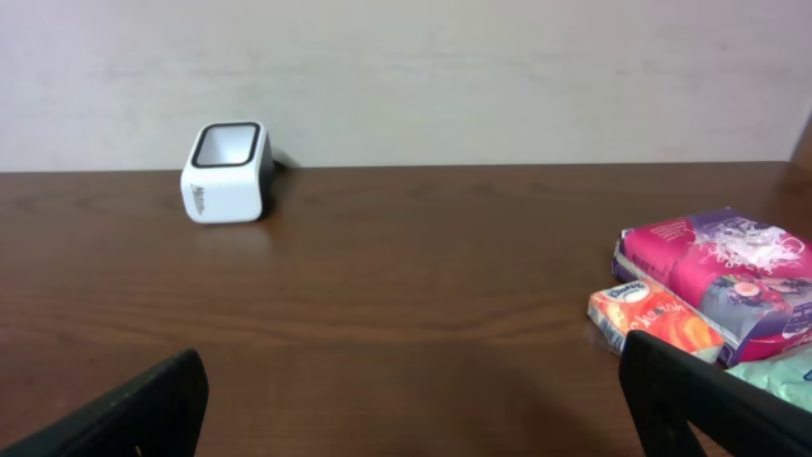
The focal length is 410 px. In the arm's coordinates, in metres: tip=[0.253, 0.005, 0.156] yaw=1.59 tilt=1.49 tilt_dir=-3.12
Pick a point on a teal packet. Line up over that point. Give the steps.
Teal packet: pixel (779, 373)
Where the gripper would land: below the image
Gap right in the image ≈ 0.240 m
Gap up in the image ≈ 0.119 m
Image right, in the arm's axes = (cos(yaw), sin(yaw)) = (cos(1.59), sin(1.59)) = (-0.019, 1.000)
Image up, in the arm's axes = (-sin(yaw), cos(yaw)) = (-1.000, -0.019)
Move = gap right · image right + gap up · image up = 0.240 · (-0.019, 1.000) + 0.119 · (-1.000, -0.019) = (-0.124, 0.238) m
Goal = tip + move = (0.253, 0.005) + (-0.124, 0.238) = (0.129, 0.243) m
Distance to move = √((-0.124)² + 0.238²) = 0.268 m
Lined up to begin with (within 0.02 m)? 0.268 ≥ 0.02, so no
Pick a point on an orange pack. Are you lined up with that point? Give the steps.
Orange pack: pixel (638, 305)
Where the gripper would land: below the image
Gap right in the image ≈ 0.175 m
Gap up in the image ≈ 0.177 m
Image right, in the arm's axes = (cos(yaw), sin(yaw)) = (cos(1.59), sin(1.59)) = (-0.019, 1.000)
Image up, in the arm's axes = (-sin(yaw), cos(yaw)) = (-1.000, -0.019)
Move = gap right · image right + gap up · image up = 0.175 · (-0.019, 1.000) + 0.177 · (-1.000, -0.019) = (-0.180, 0.172) m
Goal = tip + move = (0.253, 0.005) + (-0.180, 0.172) = (0.073, 0.177) m
Distance to move = √((-0.180)² + 0.172²) = 0.249 m
Lined up (within 0.02 m)? 0.249 ≥ 0.02, so no
